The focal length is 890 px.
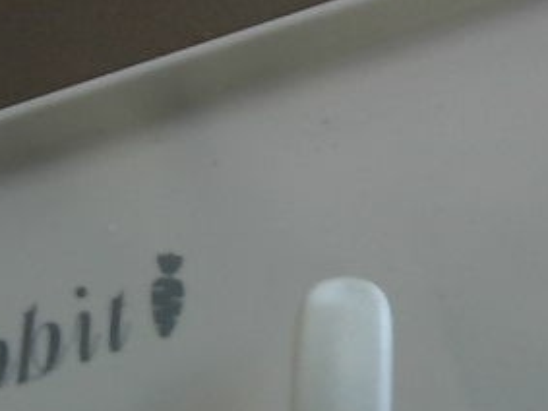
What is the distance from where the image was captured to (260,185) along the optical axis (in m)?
0.192

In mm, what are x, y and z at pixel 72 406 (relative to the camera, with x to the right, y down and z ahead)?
(-41, 41, 185)

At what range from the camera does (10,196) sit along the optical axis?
194 millimetres

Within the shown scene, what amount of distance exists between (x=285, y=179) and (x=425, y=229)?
0.031m

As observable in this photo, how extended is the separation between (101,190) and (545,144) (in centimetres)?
9.5

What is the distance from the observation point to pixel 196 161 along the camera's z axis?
193mm

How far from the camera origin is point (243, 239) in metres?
0.190

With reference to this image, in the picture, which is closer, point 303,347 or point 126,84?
point 303,347

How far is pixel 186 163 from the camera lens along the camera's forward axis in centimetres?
19.3

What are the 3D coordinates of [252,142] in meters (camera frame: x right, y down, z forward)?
(-0.005, -0.014, 0.194)

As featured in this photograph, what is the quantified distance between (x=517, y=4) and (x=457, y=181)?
42 mm

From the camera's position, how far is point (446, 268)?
0.187m

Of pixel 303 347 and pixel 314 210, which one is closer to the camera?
pixel 303 347

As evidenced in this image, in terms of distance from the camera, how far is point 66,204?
19.3cm

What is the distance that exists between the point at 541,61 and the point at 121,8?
9.4 centimetres

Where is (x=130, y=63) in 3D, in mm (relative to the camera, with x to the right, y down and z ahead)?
(-32, -32, 200)

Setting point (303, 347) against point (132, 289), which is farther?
point (132, 289)

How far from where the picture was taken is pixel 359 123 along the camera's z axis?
7.61 inches

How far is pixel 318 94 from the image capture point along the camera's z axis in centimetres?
19.5

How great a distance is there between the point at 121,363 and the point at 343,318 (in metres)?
0.052

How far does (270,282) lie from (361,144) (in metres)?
0.035
